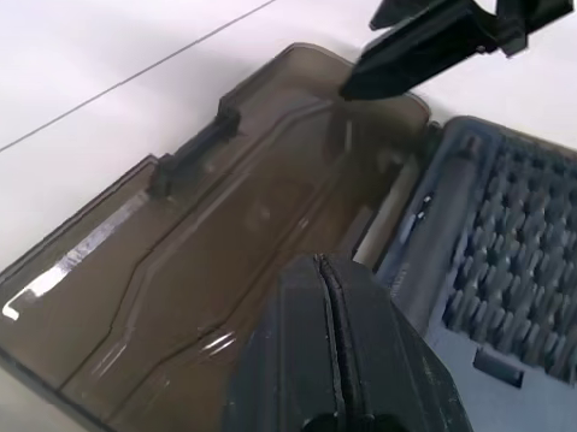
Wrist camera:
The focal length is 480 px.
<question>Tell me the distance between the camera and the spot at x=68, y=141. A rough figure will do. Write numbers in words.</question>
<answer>Twenty-two centimetres.</answer>
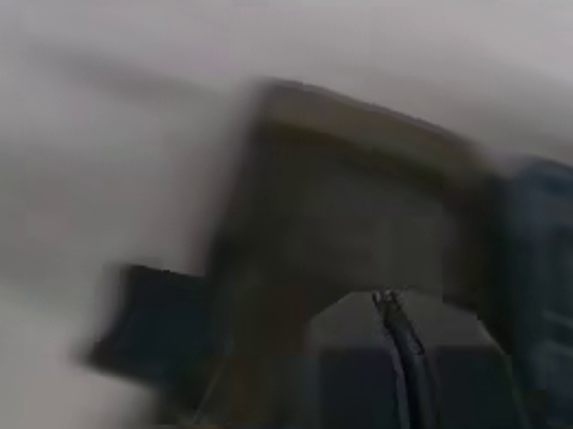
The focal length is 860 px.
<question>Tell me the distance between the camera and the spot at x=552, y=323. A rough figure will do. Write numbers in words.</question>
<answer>Twenty-three centimetres.</answer>
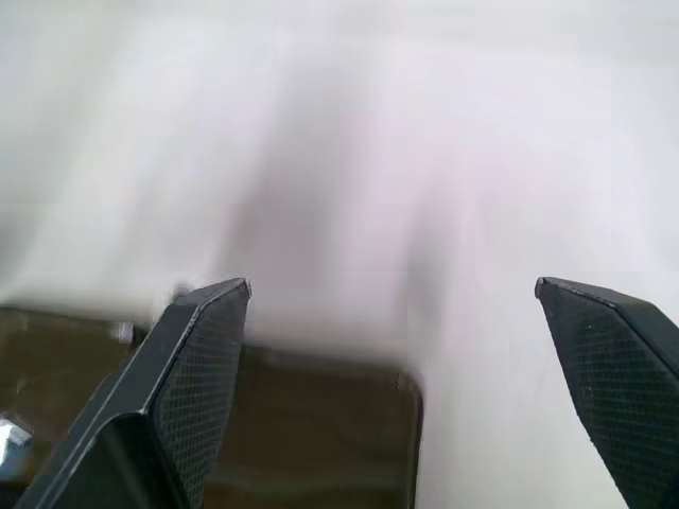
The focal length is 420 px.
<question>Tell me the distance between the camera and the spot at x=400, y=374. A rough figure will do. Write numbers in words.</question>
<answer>Seventeen centimetres.</answer>
